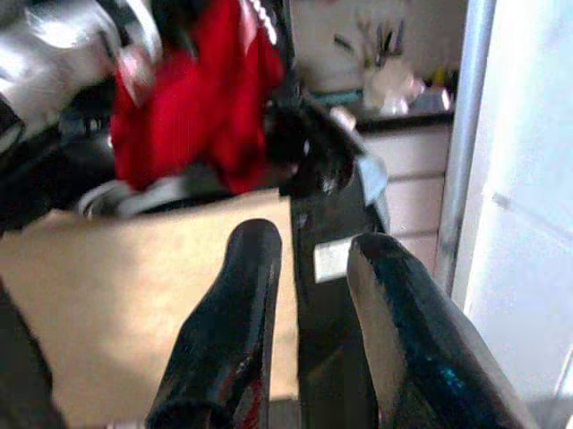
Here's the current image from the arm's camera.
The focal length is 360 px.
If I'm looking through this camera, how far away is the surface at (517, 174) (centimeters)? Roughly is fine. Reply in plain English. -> Roughly 31 centimetres from the viewpoint.
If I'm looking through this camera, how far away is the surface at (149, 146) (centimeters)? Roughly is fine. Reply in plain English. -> The surface at (149, 146) sits about 48 centimetres away.
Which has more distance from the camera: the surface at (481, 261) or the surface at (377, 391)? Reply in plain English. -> Looks like the surface at (481, 261).
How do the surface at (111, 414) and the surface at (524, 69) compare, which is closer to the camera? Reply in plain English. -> The surface at (524, 69) is closer.
